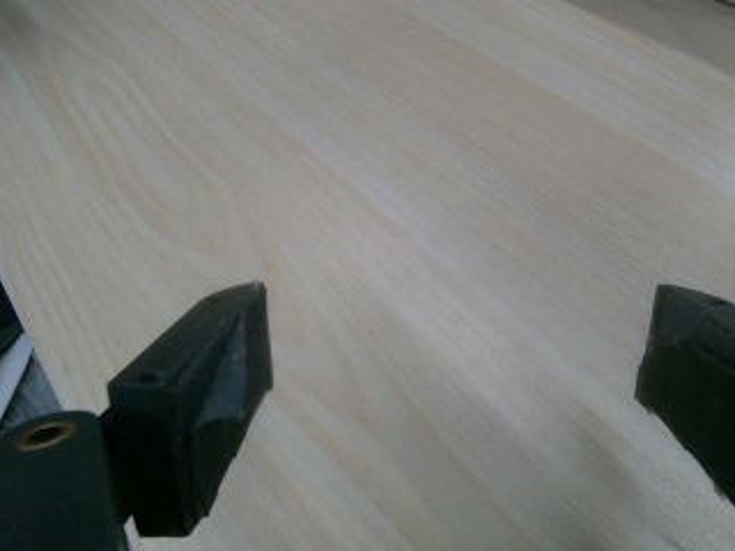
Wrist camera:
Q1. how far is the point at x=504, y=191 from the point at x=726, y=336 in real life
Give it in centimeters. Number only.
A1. 9.9

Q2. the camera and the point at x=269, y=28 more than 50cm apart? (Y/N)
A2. N

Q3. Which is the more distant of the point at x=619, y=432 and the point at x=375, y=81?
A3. point at x=375, y=81

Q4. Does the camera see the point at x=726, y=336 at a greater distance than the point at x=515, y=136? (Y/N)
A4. N

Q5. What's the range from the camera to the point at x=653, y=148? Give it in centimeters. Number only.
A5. 16.0

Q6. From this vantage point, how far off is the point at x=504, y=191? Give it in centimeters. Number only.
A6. 16.2

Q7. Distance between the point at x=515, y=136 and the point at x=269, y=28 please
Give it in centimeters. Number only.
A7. 13.0

